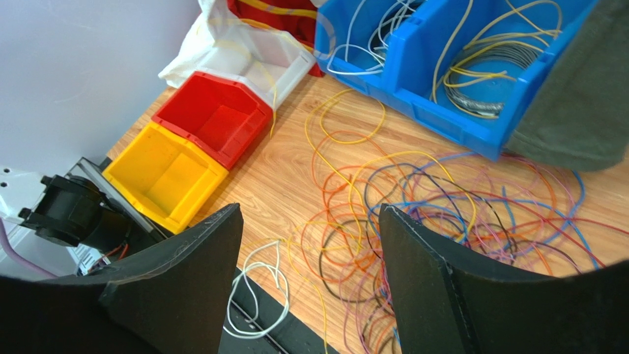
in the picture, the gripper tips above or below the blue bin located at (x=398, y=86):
Below.
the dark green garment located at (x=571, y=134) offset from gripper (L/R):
22 centimetres to the right.
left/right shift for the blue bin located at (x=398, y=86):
11 centimetres to the right.
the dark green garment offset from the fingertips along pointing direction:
11 centimetres.
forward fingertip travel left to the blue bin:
26 centimetres.
